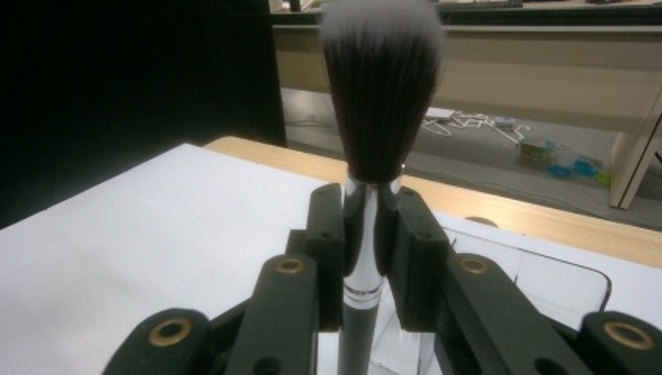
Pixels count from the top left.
Is pixel (92,105) farther from the camera than the makeup brush @ (375,141), or is it the other way around? Reply in plain English. Between pixel (92,105) and the makeup brush @ (375,141), the greater distance from the camera belongs to pixel (92,105).
Is pixel (35,97) farther from the camera than pixel (580,86), or is it the other way around? Reply in plain English. Between pixel (35,97) and pixel (580,86), the greater distance from the camera belongs to pixel (580,86).
Is pixel (75,55) farther from the camera than pixel (645,219), or is it the other way around? Reply in plain English. Between pixel (75,55) and pixel (645,219), the greater distance from the camera belongs to pixel (645,219).
Is pixel (133,21) farther from the camera than pixel (24,347), or is it the other way around? Reply in plain English. Between pixel (133,21) and pixel (24,347), the greater distance from the camera belongs to pixel (133,21).
